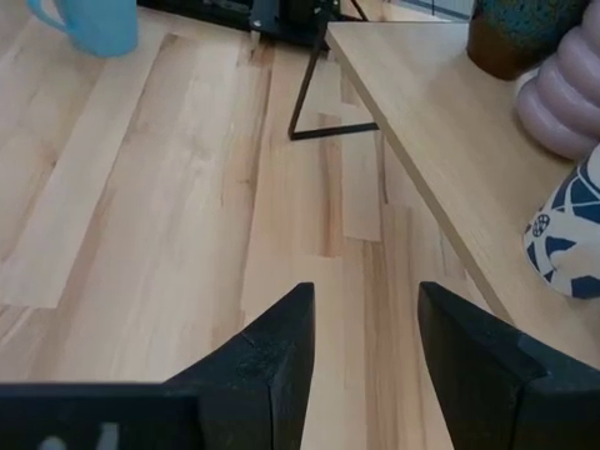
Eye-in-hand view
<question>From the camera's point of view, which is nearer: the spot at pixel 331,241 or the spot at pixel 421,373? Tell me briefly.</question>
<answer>The spot at pixel 421,373.</answer>
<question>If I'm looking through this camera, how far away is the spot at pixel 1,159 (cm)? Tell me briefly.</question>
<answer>Approximately 38.6 centimeters.</answer>
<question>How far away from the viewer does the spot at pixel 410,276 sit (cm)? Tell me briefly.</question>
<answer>The camera is 40.8 centimeters from the spot at pixel 410,276.</answer>
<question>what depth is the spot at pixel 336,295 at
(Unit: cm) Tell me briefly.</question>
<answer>The spot at pixel 336,295 sits about 38.0 centimeters away.</answer>
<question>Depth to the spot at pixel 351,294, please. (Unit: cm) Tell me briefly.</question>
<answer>The camera is 38.4 centimeters from the spot at pixel 351,294.</answer>
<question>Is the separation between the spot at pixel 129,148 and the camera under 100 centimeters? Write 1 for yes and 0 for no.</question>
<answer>1</answer>
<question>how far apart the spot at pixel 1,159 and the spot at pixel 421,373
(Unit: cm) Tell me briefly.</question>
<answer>I get 42.6 centimeters.</answer>
